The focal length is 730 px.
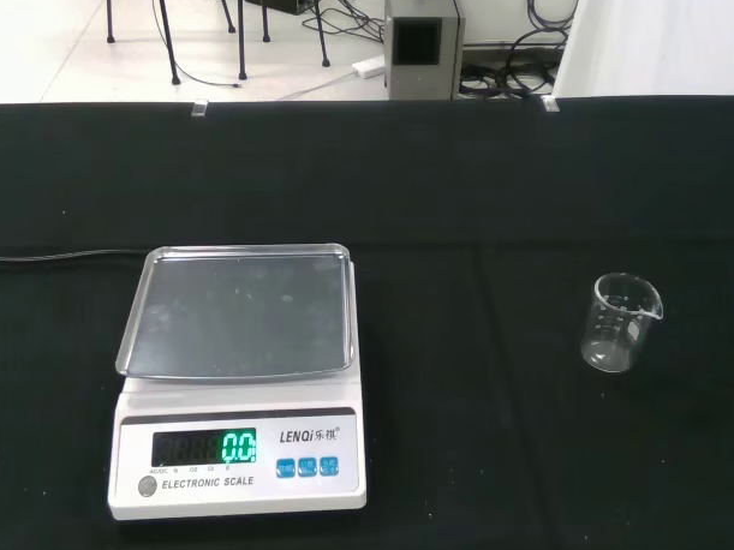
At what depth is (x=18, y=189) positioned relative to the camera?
0.871 metres

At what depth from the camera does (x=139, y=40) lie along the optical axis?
2.914 metres

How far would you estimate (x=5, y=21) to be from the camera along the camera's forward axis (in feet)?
9.923

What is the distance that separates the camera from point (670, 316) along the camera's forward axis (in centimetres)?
73.0

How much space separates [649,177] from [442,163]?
256mm

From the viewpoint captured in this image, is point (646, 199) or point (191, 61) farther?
point (191, 61)

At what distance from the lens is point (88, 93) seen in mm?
2572

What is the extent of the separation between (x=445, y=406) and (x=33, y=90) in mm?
2419

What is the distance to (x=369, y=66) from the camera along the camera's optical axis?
8.930 feet

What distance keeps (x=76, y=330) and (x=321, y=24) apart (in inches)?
97.13

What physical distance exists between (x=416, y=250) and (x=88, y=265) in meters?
0.346

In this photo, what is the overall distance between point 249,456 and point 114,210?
0.411 metres

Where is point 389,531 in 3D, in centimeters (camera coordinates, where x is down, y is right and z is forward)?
(19.1, 1.7, 54.9)

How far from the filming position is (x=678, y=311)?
2.417 feet

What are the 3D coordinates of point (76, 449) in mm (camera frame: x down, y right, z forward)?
(141, -235, 596)

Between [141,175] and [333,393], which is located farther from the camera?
[141,175]

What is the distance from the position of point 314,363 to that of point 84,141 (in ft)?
1.814

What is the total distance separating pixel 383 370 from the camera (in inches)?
26.25

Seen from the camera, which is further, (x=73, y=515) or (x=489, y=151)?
(x=489, y=151)

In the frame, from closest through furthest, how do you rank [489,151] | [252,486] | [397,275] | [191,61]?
[252,486], [397,275], [489,151], [191,61]

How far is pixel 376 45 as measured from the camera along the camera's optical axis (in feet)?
9.575

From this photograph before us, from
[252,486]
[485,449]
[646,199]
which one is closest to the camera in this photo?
[252,486]

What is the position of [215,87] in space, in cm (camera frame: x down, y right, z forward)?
(-67.0, -53.8, 262.0)
